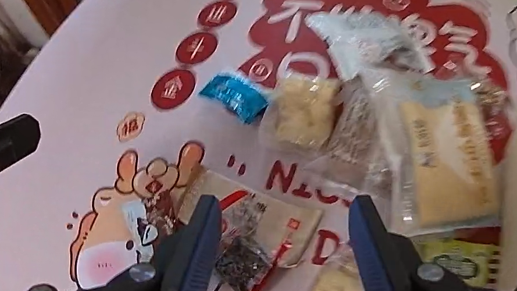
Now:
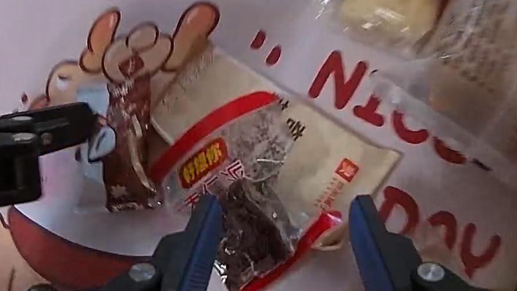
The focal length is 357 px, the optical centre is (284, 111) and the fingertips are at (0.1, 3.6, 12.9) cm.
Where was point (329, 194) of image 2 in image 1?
[286, 238]
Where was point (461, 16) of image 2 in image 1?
[342, 127]
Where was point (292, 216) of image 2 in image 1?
[267, 252]
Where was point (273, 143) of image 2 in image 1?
[250, 217]
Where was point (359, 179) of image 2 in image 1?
[301, 228]
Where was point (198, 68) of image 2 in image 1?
[199, 183]
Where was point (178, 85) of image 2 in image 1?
[189, 194]
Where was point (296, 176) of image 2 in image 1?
[265, 231]
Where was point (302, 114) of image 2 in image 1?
[264, 199]
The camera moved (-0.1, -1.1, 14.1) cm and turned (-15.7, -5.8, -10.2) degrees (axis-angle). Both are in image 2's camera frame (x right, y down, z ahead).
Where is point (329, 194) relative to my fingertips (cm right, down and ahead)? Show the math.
Same point in image 1: (286, 238)
Lens distortion: too large to triangulate
Depth: about 15.7 cm
Right of the camera = (x - centre x) * depth / focal length = (329 - 284) * 15.7 / 357 = 2.0 cm
Down from the camera = (y - centre y) * depth / focal length = (194 - 111) * 15.7 / 357 = 3.7 cm
Offset = (right, down, depth) - fingertips = (2.0, 3.7, 15.7) - (0.1, 3.6, 12.9) = (1.9, 0.1, 2.8) cm
Is that point where the fingertips would close? no
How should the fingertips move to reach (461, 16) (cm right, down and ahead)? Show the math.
Same point in image 1: (342, 127)
Lens distortion: too large to triangulate
Depth: about 15.5 cm
Right of the camera: about 8.7 cm
Down from the camera: about -4.6 cm
Offset = (right, down, depth) - fingertips = (8.7, -4.6, 15.5) - (0.1, 3.6, 12.9) = (8.6, -8.2, 2.6) cm
Is that point where the fingertips would close? no
